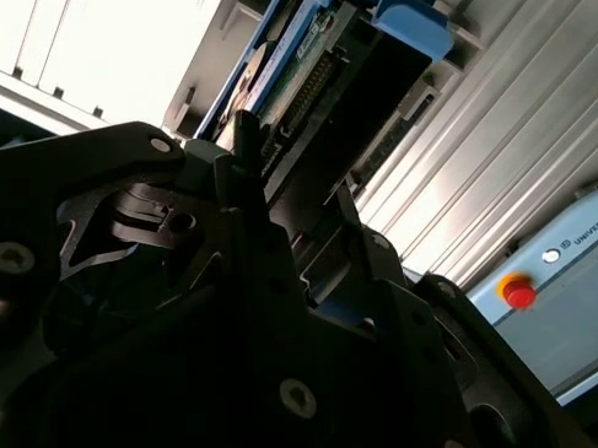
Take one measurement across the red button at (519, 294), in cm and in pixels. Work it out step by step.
Physical span ≈ 3.1 cm
Opposite edges: (508, 283), (530, 304)
Span in pixels = √((530 − 508)² + (304 − 283)²) = 30 px
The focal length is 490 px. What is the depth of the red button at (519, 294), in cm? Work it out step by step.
Distance from the camera = focal length × physical span / span in pixels = 490 × 3.1 / 30 = 50.6 cm
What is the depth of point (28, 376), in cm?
6.4
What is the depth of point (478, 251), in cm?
53.4
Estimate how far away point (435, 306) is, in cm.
11.8
